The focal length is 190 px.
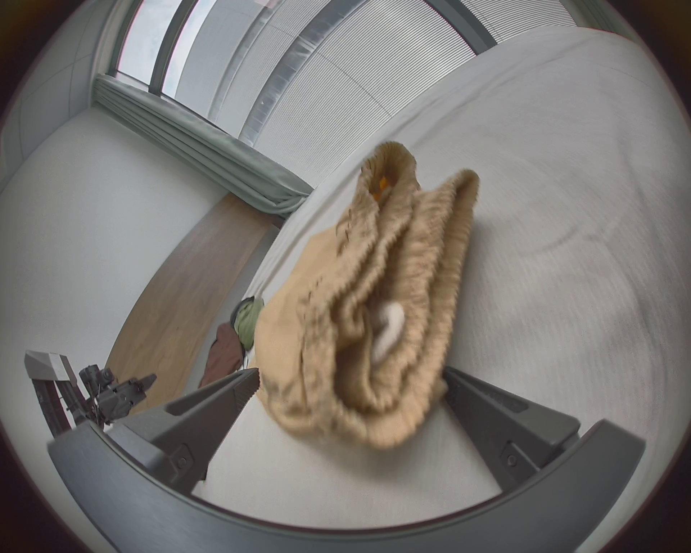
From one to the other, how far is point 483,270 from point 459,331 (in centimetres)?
3.6

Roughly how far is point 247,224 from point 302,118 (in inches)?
28.72

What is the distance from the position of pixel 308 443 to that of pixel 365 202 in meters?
0.178

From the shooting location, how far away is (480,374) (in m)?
0.063

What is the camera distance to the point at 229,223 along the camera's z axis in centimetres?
104.0

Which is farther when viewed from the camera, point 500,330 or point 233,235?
point 233,235

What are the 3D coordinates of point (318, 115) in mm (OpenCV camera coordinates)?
(-145, -886, 818)

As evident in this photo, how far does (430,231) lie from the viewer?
82mm

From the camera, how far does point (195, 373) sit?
2.161 feet

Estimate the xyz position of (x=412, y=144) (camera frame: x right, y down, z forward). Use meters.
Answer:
(0.115, -0.225, 0.264)

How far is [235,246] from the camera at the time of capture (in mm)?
1025

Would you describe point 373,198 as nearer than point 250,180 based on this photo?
Yes

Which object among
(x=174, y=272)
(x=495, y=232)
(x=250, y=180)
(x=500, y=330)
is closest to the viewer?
(x=500, y=330)

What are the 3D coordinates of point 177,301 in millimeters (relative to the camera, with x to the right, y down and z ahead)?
(-815, 116, 717)

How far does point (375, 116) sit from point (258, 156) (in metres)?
0.738

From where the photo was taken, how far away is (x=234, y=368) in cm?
34.5

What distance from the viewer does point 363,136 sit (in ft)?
2.890

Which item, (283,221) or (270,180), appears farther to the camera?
(283,221)

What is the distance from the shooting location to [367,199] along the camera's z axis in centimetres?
9.7

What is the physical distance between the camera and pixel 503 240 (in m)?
0.083

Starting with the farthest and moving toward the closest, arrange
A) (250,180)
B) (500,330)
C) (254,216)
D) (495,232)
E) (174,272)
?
(254,216), (250,180), (174,272), (495,232), (500,330)

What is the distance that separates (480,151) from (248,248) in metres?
1.194

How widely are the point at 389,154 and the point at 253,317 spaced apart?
0.442 metres
